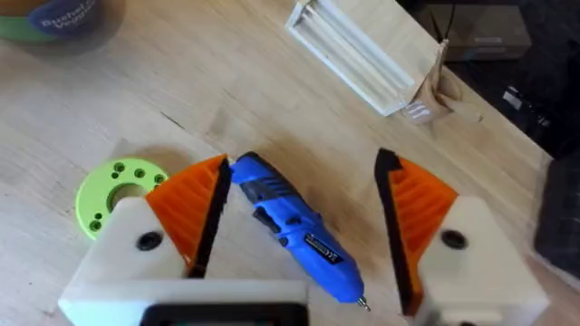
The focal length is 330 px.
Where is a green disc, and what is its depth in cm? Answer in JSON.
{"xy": [114, 185], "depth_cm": 32.4}
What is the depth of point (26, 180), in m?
0.318
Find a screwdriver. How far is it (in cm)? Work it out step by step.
Position in the image: (294, 225)
Endpoints: (287, 249), (321, 217)
Apparent size = sqrt((321 - 287)^2 + (249 - 217)^2) = 47 px
True size ≈ 4.7 cm
Distance from the camera = focal length * true size / apparent size = 330 * 4.7 / 47 = 33.0 cm
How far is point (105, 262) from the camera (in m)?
0.108
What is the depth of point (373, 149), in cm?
46.1
